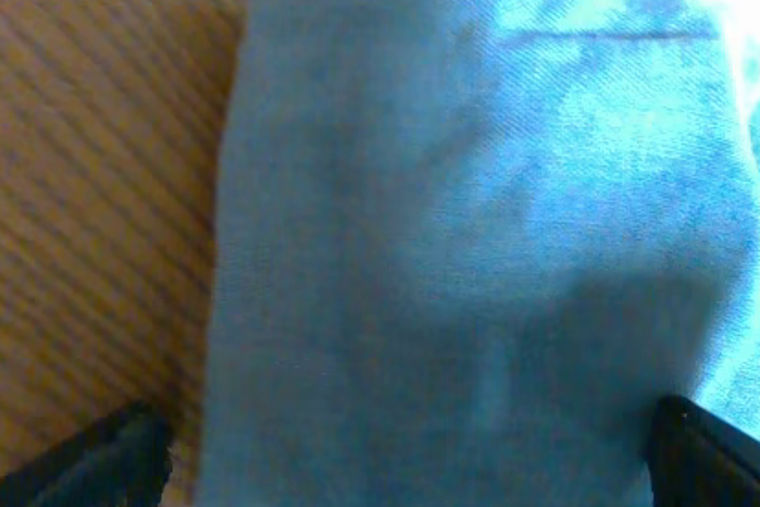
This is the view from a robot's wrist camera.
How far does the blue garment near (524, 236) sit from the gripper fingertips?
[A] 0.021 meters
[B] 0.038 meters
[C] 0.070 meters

B

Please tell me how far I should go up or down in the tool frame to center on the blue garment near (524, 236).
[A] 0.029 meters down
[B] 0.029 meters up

B

